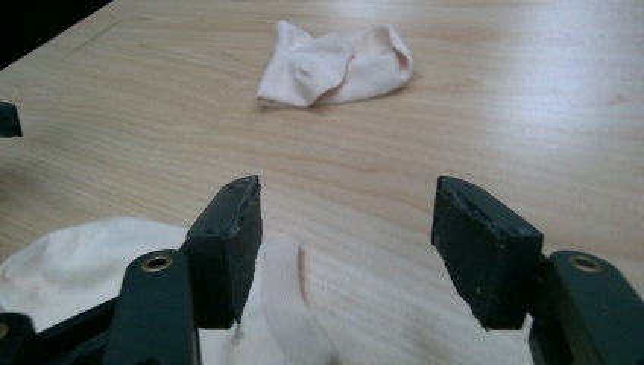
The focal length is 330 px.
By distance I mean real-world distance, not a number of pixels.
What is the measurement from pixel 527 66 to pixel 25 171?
0.379 m

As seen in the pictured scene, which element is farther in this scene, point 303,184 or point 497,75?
point 497,75

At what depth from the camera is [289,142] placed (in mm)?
220

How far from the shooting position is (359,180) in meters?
0.189

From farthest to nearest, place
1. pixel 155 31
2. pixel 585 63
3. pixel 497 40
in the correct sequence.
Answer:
pixel 155 31 → pixel 497 40 → pixel 585 63

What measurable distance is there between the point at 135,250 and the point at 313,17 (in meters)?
0.266

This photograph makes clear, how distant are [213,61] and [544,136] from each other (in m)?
0.272

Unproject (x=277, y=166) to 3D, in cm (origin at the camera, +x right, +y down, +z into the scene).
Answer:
(-2.8, -1.0, 20.8)

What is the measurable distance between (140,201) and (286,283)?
122 mm

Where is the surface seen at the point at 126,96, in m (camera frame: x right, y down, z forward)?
(-0.176, -0.077, 0.297)

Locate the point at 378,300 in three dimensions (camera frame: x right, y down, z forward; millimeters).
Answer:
(25, 52, 146)

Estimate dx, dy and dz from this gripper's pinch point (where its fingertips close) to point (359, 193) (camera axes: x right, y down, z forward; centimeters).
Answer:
(1.2, 0.0, 7.1)

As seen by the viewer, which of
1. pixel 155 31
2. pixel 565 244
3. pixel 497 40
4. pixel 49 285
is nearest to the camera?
pixel 565 244

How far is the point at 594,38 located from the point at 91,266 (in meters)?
0.348

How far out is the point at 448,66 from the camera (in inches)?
9.45

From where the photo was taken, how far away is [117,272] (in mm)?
169

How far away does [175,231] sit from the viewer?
0.608 feet

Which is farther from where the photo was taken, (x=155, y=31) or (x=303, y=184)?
(x=155, y=31)

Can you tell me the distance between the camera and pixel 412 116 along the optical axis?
0.702 feet

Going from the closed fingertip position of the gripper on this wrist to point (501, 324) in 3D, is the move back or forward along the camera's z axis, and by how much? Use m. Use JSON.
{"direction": "back", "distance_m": 0.039}

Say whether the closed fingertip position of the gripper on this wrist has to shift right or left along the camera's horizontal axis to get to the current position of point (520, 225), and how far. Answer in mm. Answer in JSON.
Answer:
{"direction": "right", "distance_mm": 34}

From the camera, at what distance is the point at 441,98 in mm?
220

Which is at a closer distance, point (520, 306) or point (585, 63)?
point (520, 306)

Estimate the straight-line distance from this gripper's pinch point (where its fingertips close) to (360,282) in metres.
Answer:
0.057

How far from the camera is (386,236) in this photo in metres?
0.164

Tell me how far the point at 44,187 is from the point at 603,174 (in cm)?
34.9

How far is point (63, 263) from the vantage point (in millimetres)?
173
